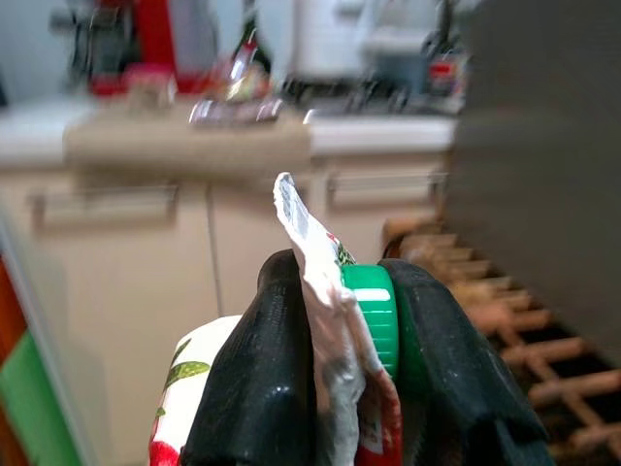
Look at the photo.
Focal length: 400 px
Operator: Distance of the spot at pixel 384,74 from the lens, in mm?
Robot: 944 mm
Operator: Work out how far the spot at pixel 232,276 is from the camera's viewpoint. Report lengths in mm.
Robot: 685 mm
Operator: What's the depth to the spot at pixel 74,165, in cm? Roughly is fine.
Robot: 53 cm
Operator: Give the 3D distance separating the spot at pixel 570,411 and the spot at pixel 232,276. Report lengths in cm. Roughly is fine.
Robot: 50 cm
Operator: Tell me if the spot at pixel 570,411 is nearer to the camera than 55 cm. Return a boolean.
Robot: true
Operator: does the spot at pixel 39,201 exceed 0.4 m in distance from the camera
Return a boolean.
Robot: true
